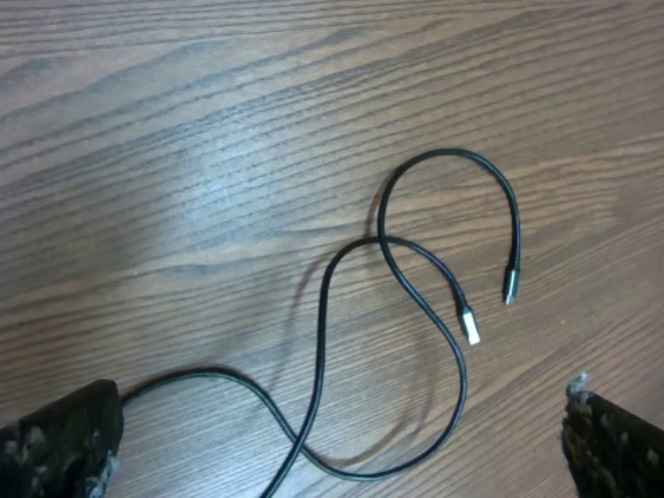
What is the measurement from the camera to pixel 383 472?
33.4cm

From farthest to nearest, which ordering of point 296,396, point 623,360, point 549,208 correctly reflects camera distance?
point 623,360 > point 549,208 > point 296,396

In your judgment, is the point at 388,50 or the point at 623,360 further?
the point at 623,360

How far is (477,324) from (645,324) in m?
0.205

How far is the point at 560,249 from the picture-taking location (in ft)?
1.246

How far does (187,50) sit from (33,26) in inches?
3.01

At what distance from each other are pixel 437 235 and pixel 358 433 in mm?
157

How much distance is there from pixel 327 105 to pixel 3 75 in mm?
178

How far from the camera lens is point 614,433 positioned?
77 mm

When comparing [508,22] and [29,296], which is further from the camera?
[508,22]

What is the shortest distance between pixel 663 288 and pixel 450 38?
0.330m

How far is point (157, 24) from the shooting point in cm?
26.1

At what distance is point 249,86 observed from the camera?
11.07 inches

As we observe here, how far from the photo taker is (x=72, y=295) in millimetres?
258

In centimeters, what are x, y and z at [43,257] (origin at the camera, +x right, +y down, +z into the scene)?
(-15.8, 0.5, 25.2)

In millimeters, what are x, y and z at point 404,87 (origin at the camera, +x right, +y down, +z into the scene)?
(52, -115, 317)

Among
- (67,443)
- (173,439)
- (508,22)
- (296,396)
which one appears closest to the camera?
(67,443)

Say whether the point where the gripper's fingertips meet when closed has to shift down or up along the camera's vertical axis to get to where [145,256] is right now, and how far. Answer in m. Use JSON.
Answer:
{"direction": "up", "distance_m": 0.029}

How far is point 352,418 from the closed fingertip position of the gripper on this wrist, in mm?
246

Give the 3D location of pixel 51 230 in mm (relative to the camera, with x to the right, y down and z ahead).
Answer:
(-153, -10, 252)

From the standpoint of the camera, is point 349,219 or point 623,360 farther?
point 623,360

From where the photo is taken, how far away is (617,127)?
392mm

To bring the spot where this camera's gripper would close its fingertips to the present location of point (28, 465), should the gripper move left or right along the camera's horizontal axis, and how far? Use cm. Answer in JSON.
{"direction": "left", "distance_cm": 4.9}

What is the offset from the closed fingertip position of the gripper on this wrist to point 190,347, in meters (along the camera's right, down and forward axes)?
(-0.091, 0.027, 0.187)

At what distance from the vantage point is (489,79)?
341mm

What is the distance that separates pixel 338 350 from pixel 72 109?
21.8 centimetres

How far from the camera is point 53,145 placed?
0.817 ft
